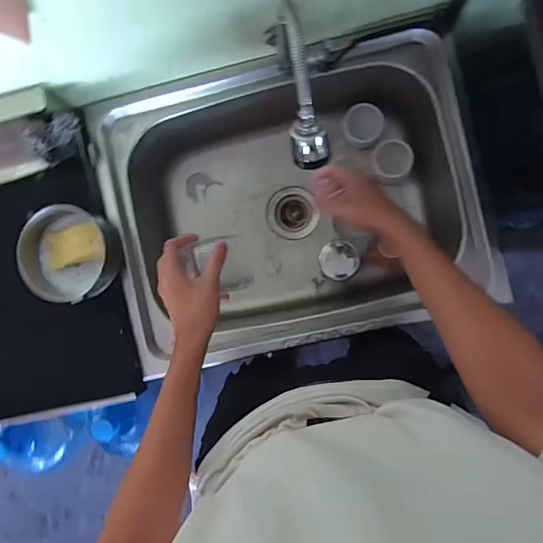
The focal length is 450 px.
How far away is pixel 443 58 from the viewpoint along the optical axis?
728mm

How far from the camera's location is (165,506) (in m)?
0.45

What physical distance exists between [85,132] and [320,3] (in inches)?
17.38

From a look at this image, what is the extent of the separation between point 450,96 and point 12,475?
5.943 ft

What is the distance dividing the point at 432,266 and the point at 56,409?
656 mm

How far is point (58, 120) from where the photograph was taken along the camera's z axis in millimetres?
688

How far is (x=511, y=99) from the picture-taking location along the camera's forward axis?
73.2 centimetres

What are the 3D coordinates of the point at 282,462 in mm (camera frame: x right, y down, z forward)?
(10, 166, 386)

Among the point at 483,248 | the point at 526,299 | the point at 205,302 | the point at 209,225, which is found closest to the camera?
the point at 205,302

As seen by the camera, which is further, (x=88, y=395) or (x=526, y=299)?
(x=526, y=299)

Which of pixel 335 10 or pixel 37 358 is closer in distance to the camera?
pixel 335 10

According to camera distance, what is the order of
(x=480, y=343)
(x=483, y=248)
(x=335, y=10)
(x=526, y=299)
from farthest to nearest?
(x=526, y=299)
(x=483, y=248)
(x=335, y=10)
(x=480, y=343)

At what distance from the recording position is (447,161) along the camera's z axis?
74.8cm

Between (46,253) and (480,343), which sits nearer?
(480,343)

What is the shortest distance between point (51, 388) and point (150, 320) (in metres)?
0.20

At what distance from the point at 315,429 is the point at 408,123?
66.6cm

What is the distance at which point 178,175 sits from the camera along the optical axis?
0.93 m

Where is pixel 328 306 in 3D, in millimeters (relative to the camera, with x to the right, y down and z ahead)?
(116, 72, 908)

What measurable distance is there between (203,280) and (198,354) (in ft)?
0.30

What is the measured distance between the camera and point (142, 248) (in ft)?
2.61

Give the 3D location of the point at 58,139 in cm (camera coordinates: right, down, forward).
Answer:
(-33.5, -20.7, 70.1)

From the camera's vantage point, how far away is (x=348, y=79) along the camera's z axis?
0.90 m

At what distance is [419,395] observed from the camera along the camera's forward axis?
468mm
